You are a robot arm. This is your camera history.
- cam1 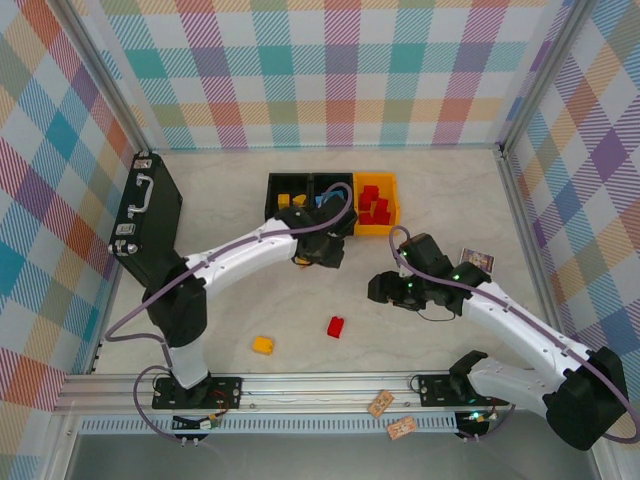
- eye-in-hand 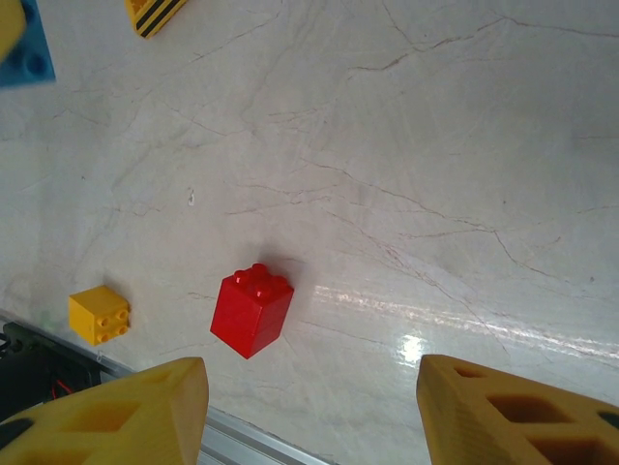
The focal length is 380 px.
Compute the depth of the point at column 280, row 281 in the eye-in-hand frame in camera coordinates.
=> approximately 22.7 cm
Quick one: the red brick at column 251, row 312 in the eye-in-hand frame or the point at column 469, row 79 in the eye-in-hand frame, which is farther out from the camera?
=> the red brick at column 251, row 312 in the eye-in-hand frame
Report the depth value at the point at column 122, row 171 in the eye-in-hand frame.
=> approximately 30.1 cm
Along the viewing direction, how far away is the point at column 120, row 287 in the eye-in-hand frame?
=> approximately 33.5 cm
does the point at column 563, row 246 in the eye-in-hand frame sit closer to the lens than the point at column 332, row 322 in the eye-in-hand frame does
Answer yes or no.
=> yes
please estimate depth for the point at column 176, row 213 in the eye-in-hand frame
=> approximately 27.6 cm
